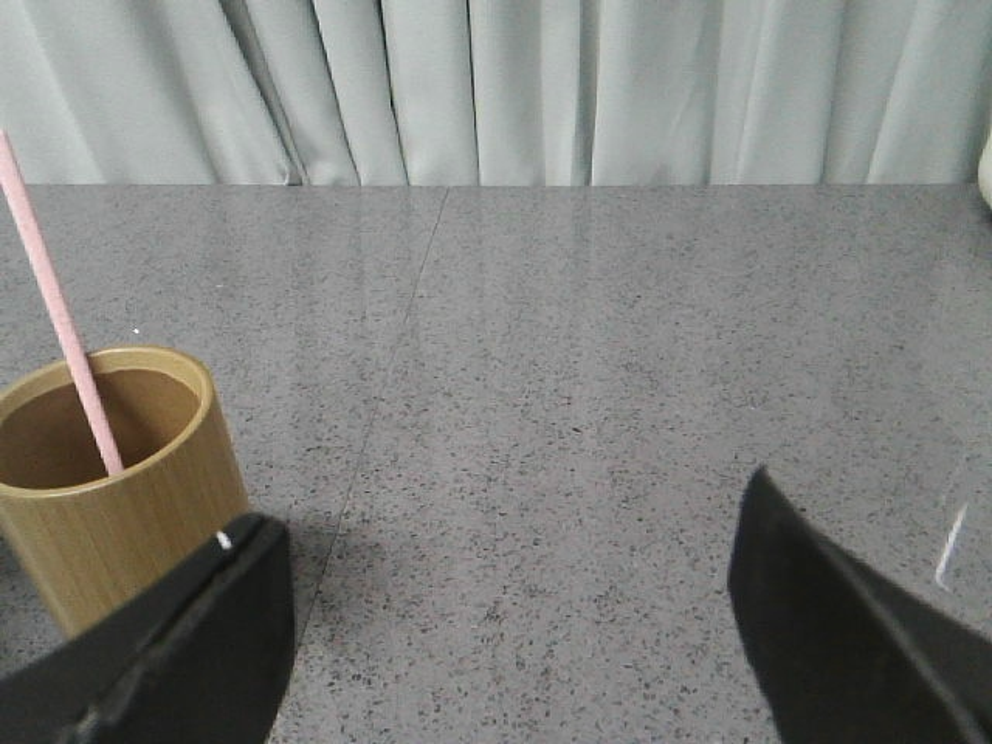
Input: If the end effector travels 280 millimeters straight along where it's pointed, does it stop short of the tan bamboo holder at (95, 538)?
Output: nope
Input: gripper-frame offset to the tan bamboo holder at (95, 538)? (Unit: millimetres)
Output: Go 132 millimeters left, 73 millimeters down and 114 millimeters forward.
